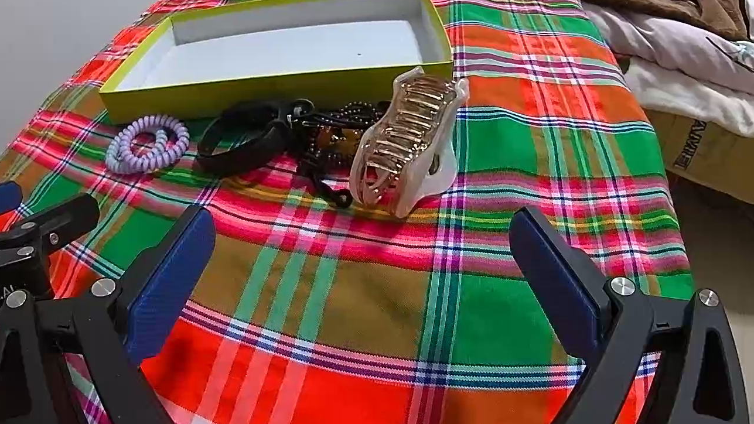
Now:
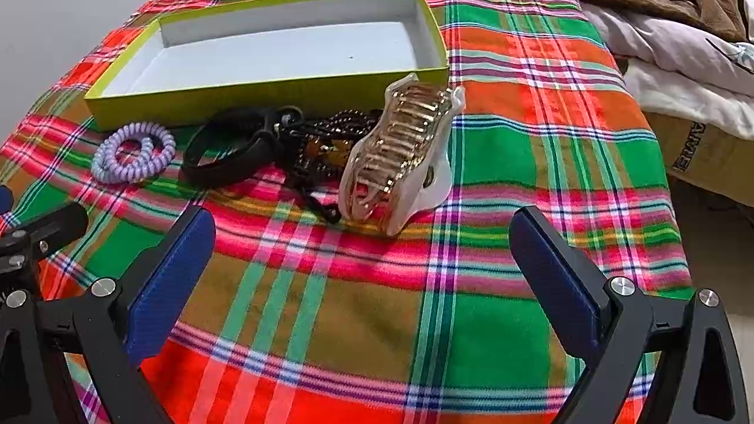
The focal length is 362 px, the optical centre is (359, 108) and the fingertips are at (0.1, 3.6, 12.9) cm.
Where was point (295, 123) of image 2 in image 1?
[307, 114]
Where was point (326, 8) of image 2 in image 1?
[334, 7]
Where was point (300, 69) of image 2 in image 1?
[309, 64]
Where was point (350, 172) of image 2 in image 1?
[360, 158]
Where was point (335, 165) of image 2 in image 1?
[345, 154]
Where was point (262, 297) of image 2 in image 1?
[275, 279]
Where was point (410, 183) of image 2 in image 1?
[417, 167]
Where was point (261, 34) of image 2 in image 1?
[270, 32]
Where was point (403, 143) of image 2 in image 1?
[411, 130]
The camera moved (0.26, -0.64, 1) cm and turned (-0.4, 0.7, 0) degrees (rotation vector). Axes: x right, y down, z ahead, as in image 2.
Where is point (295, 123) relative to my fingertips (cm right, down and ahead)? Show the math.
Same point in image 1: (307, 114)
Lens distortion: small
Without the rotation = (307, 114) rotated by (0.4, -0.7, 0) degrees = (302, 111)
Disparity in y = 111 - 123 = -12 px
Pixels from centre = 111 - 108 = 3 px
Depth = (focal length × move down - pixels from centre × move ahead) / disparity = (362 × (-0.64) - 3 × 1) / (-12) = (-231.68 - 3) / (-12) = -234.68 / (-12) = 19.6 cm
Right of the camera = (x - centre x) × depth / focal length = (295 - 359) × 19.6 / 362 = -3.5 cm
Down from the camera = (y - centre y) × depth / focal length = (123 - 108) × 19.6 / 362 = 0.8 cm
From the fingertips = (right, down, depth) - fingertips = (-3.5, 0.8, 19.6) - (0.1, 3.6, 12.9) = (-3.6, -2.8, 6.7) cm
Between the fingers? no
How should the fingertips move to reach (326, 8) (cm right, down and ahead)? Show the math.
Same point in image 1: (334, 7)
Lens distortion: small
Without the rotation = (334, 7) rotated by (0.4, -0.7, 0) degrees = (329, 4)
Disparity in y = 4 - 8 = -4 px, too small to triangulate
Estimated depth ≈ 33.8 cm
Right of the camera ≈ -3.2 cm
Down from the camera ≈ -9.7 cm
From the fingertips = (right, down, depth) - fingertips = (-3.2, -9.7, 33.8) - (0.1, 3.6, 12.9) = (-3.3, -13.3, 20.9) cm
Between the fingers? no
